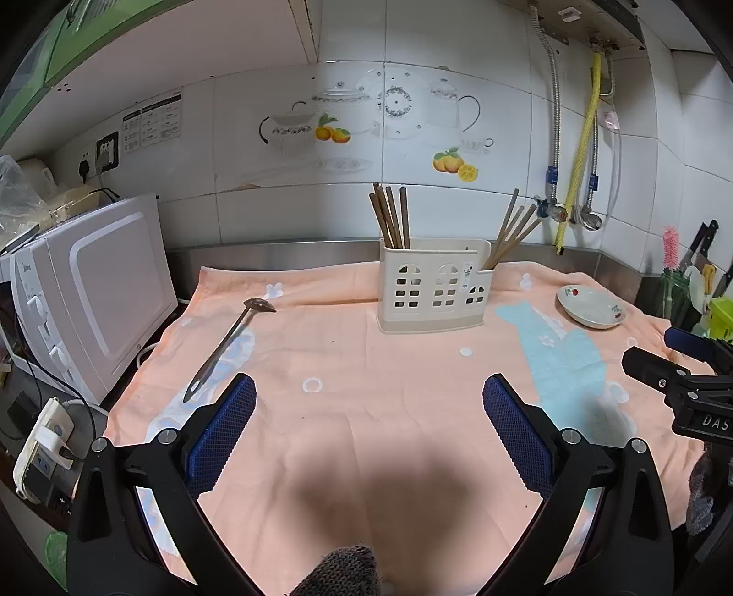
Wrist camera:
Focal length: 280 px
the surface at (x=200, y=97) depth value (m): 0.377
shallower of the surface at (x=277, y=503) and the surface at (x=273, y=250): surface at (x=277, y=503)
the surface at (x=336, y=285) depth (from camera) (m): 0.535
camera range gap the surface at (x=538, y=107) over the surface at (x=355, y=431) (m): 0.156
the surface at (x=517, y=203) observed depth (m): 0.549
